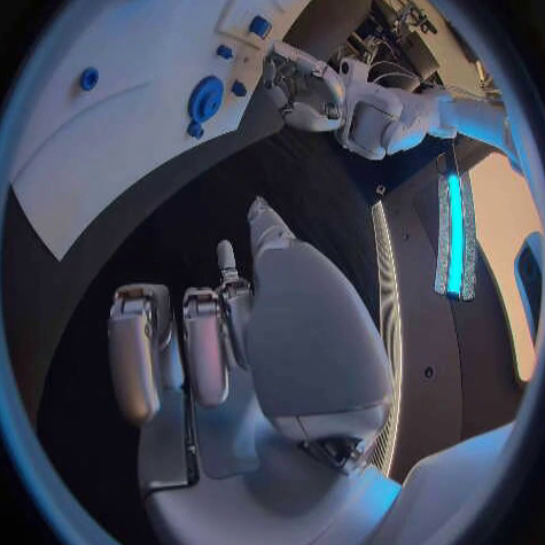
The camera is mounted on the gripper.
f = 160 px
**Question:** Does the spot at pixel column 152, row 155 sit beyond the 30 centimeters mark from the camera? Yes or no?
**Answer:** No.

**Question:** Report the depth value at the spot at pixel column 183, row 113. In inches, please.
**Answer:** 5.8 inches.

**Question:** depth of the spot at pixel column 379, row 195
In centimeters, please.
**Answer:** 220.7 centimeters.

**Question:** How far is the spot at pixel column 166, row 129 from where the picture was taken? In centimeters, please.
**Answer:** 14.3 centimeters.

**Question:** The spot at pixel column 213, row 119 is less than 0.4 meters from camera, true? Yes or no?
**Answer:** Yes.

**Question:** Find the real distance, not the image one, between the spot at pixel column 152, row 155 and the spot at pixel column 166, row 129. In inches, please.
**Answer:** 1.4 inches.

